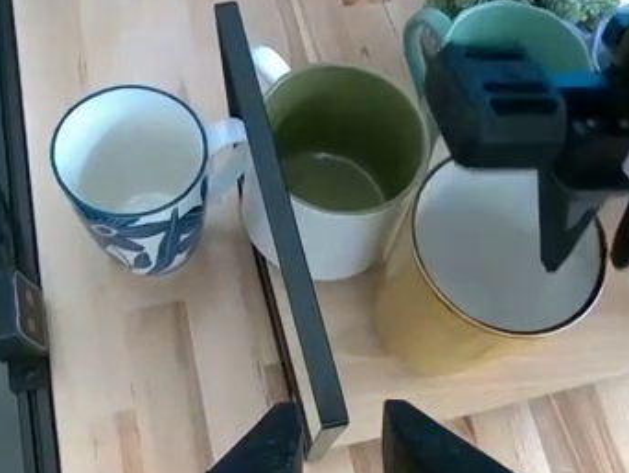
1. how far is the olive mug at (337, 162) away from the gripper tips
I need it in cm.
approx. 31.1 cm
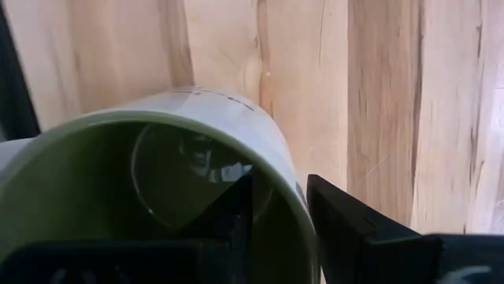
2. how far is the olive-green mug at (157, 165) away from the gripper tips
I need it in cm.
approx. 7.8 cm
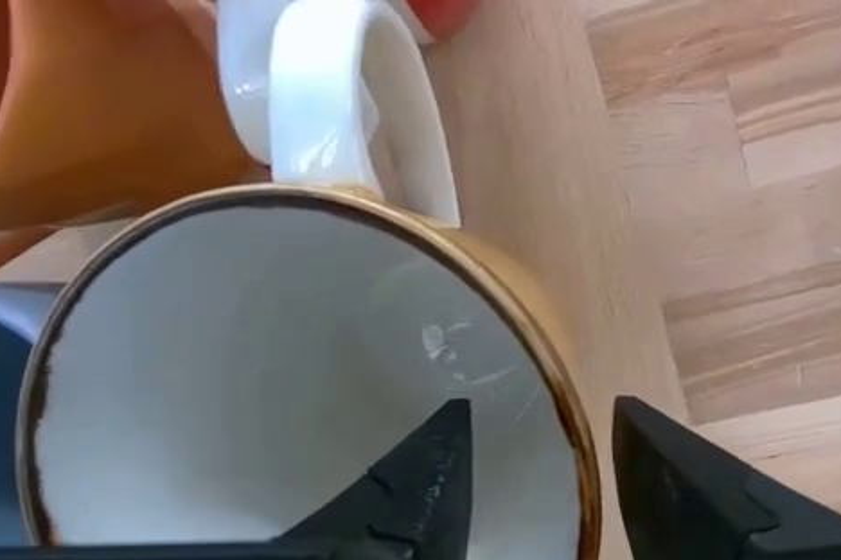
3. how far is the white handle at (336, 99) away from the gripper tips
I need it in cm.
approx. 6.7 cm
